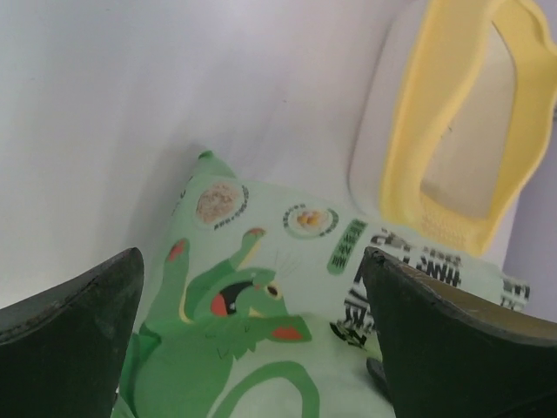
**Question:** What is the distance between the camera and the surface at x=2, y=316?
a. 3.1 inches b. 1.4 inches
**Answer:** a

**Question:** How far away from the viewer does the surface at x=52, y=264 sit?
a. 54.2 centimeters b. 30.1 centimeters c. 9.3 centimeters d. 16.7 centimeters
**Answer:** b

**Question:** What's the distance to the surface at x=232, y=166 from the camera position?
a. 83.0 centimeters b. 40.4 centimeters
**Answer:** b

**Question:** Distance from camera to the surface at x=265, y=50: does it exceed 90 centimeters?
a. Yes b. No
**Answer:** b

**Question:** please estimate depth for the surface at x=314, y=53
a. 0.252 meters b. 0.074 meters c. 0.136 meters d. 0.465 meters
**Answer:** d

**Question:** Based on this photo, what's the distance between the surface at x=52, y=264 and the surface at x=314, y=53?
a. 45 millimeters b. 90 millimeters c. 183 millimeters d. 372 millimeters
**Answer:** d

